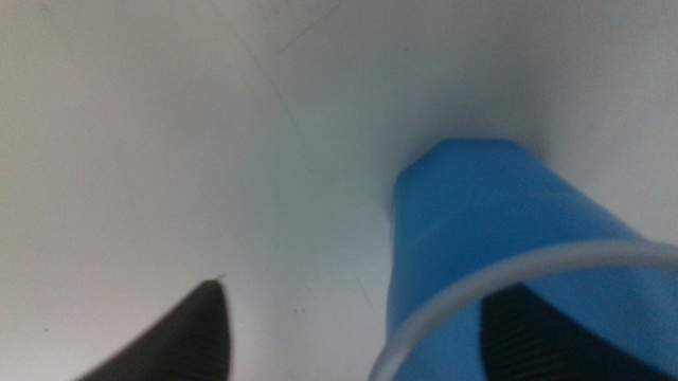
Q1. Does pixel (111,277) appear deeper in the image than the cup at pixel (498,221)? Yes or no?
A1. Yes.

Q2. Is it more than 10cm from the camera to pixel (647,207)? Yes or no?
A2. Yes.

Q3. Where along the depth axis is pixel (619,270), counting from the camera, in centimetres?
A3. Roughly 14.9cm.

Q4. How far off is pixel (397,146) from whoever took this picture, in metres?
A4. Roughly 0.136m.

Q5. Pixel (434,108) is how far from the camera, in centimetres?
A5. Roughly 13.1cm.

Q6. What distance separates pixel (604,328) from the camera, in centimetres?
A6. Roughly 14.3cm.

